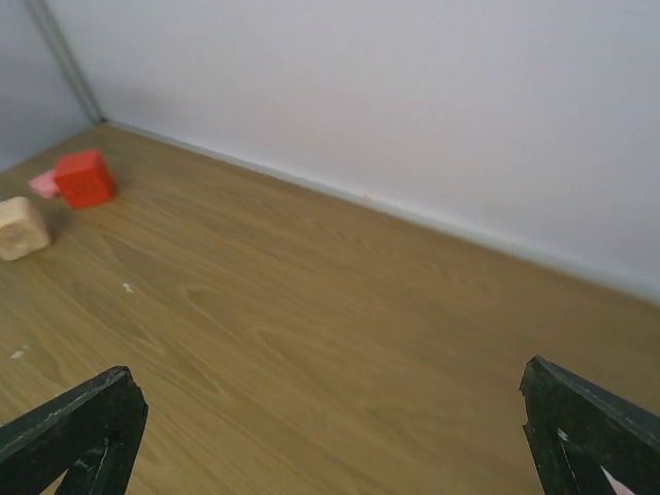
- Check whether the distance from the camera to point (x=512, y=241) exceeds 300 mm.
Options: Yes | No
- Yes
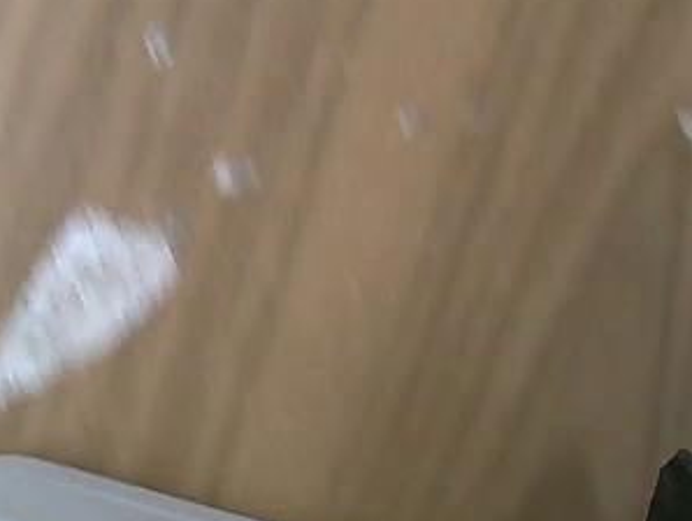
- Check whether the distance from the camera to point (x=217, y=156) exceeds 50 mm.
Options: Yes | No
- Yes
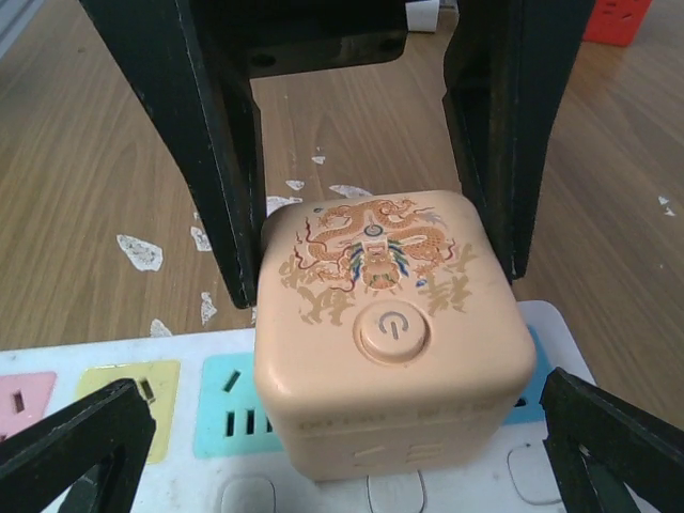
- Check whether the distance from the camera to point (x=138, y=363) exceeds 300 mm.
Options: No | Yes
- No
